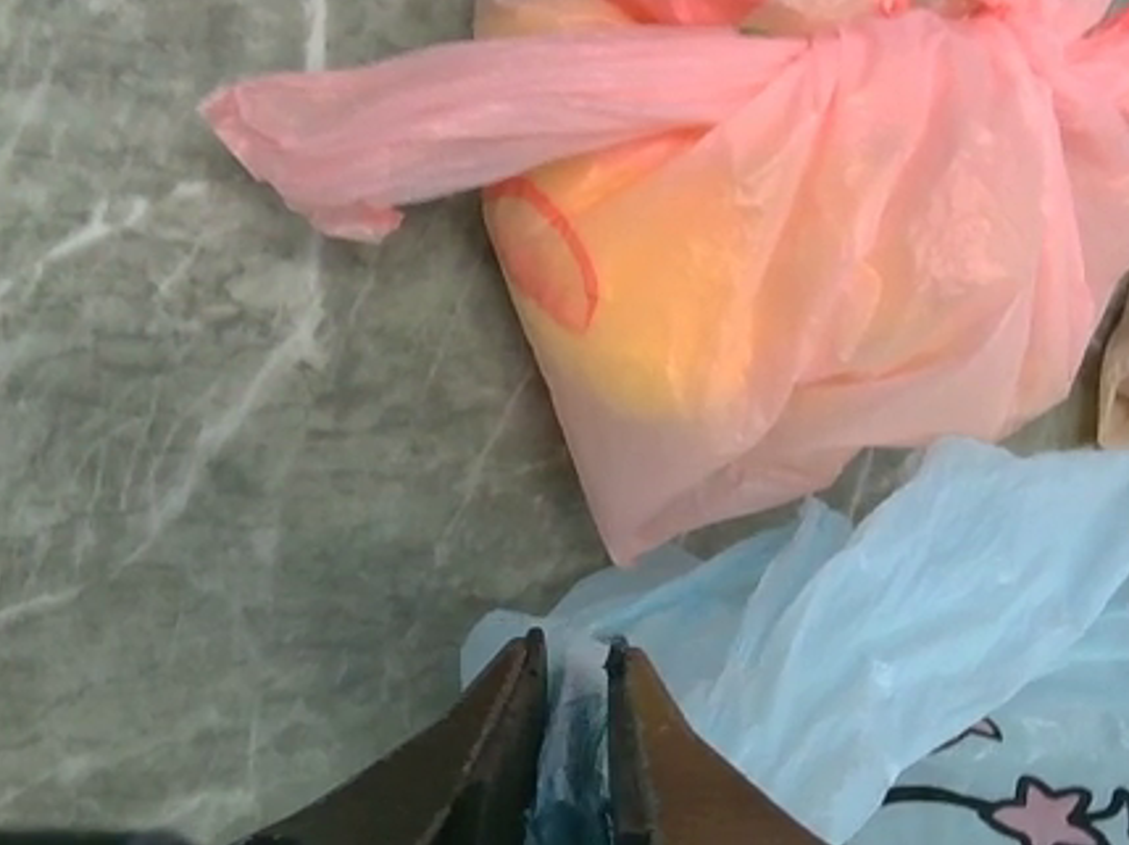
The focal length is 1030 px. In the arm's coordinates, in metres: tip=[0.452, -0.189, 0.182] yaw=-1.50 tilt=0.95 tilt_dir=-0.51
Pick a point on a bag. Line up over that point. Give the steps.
Bag: pixel (806, 159)
Where the gripper would land: (232, 538)
Error right in the image ≈ 0.101 m
Error up in the image ≈ 0.095 m
Image right, in the arm's axes = (cos(yaw), sin(yaw)) = (cos(-1.50), sin(-1.50)) = (0.071, -0.997)
Image up, in the arm's axes = (-sin(yaw), cos(yaw)) = (0.997, 0.071)
Move = error right · image right + error up · image up = 0.101 · (0.071, -0.997) + 0.095 · (0.997, 0.071) = (0.102, -0.094) m
New position = tip + move = (0.452, -0.189) + (0.102, -0.094) = (0.554, -0.283) m
Length of the move = √(0.102² + (-0.094)²) = 0.139 m
Lined up before moving (within 0.02 m)? 0.139 ≥ 0.02, so no
